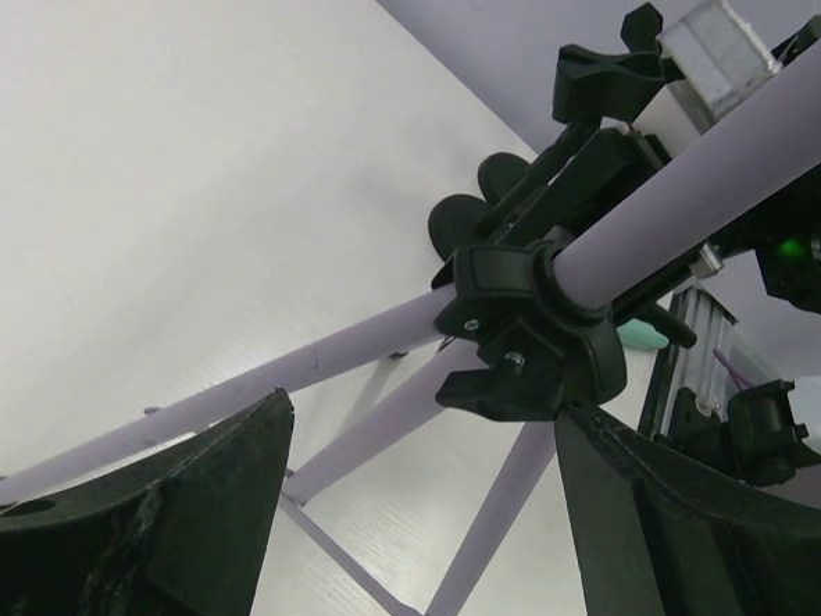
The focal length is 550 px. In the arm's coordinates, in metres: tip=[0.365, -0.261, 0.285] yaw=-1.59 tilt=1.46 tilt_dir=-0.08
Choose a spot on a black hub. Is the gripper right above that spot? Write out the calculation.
Black hub: at (535, 327)
Where the gripper would land: (231, 564)
Gap right in the image ≈ 0.020 m
Gap up in the image ≈ 0.017 m
Image right, in the arm's axes = (cos(yaw), sin(yaw)) = (cos(-1.59), sin(-1.59)) = (-0.019, -1.000)
Image up, in the arm's axes = (-sin(yaw), cos(yaw)) = (1.000, -0.019)
Move = gap right * image right + gap up * image up = 0.020 * (-0.019, -1.000) + 0.017 * (1.000, -0.019) = (0.017, -0.020) m
Target = tip + move = (0.365, -0.261) + (0.017, -0.020) = (0.382, -0.281) m
Distance to move = sqrt(0.017^2 + (-0.020)^2) = 0.026 m
Lined up (within 0.02 m)? 0.026 >= 0.02, so no
